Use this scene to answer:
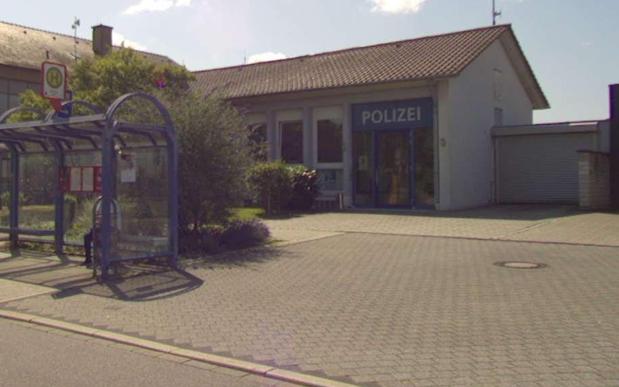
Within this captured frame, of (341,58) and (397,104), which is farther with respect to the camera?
(341,58)

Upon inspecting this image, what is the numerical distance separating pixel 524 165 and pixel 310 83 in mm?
7846

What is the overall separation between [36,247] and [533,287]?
8637 mm

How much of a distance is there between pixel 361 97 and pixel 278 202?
502cm

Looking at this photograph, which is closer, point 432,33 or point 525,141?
point 525,141

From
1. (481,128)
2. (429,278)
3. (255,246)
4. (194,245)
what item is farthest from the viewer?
(481,128)

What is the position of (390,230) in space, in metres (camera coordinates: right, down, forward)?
(1.74, 0.78, 15.96)

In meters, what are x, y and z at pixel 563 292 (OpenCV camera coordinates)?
(2.87, 1.10, 8.69)

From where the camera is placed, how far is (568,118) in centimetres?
2448

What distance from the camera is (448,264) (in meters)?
10.8

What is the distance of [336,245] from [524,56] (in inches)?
687

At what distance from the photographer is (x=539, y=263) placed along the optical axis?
10907 millimetres

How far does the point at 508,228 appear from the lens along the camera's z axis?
1591 centimetres

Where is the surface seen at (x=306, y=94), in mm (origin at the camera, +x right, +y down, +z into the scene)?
(-153, -3421, 24362)

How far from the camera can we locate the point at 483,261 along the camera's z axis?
1115 centimetres

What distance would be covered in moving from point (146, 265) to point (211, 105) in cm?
355

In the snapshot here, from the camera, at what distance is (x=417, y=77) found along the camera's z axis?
70.7 ft

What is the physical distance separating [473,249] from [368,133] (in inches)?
616

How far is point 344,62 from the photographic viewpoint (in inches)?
1027

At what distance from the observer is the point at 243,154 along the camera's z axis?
1351 centimetres

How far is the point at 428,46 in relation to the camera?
25.0 metres

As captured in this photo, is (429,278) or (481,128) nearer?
(429,278)

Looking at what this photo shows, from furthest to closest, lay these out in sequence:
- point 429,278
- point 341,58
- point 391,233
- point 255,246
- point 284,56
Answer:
1. point 284,56
2. point 341,58
3. point 391,233
4. point 255,246
5. point 429,278
